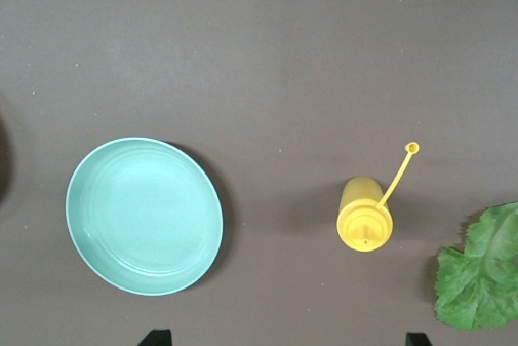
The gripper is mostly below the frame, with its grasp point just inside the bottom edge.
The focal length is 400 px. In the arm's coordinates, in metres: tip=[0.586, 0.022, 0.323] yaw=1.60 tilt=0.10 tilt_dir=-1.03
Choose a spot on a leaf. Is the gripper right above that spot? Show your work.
Leaf: pixel (481, 286)
Where the gripper would land: (330, 201)
Error right in the picture ≈ 0.183 m
Error up in the picture ≈ -0.103 m
Picture right, in the arm's axes = (cos(yaw), sin(yaw)) = (cos(1.60), sin(1.60)) = (-0.029, 1.000)
Picture up, in the arm's axes = (-sin(yaw), cos(yaw)) = (-1.000, -0.029)
Move = error right × picture right + error up × picture up = 0.183 × (-0.029, 1.000) + (-0.103) × (-1.000, -0.029) = (0.098, 0.186) m
New position = tip + move = (0.586, 0.022) + (0.098, 0.186) = (0.684, 0.208) m
Distance to move = √(0.098² + 0.186²) = 0.210 m
Lined up (within 0.02 m)? 0.210 ≥ 0.02, so no
